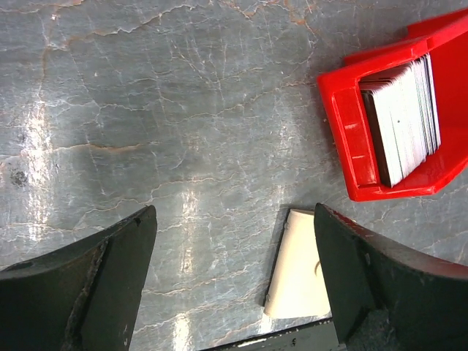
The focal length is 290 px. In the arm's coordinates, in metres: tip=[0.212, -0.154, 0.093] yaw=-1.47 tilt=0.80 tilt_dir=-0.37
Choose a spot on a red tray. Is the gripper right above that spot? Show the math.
Red tray: pixel (441, 36)
Going straight down, the gripper lands at: (189, 184)
Offset right in the image ≈ 0.163 m
Offset up in the image ≈ 0.108 m
Image right, in the arm's axes = (cos(yaw), sin(yaw)) = (cos(-1.47), sin(-1.47)) = (0.101, -0.995)
Image up, in the arm's axes = (-sin(yaw), cos(yaw)) = (0.995, 0.101)
Move = offset right × image right + offset up × image up = 0.163 × (0.101, -0.995) + 0.108 × (0.995, 0.101) = (0.124, -0.151) m
New position = tip + move = (0.212, -0.154) + (0.124, -0.151) = (0.336, -0.305) m
Distance to move = √(0.124² + (-0.151)²) = 0.195 m
Lined up (within 0.02 m)? 0.195 ≥ 0.02, so no
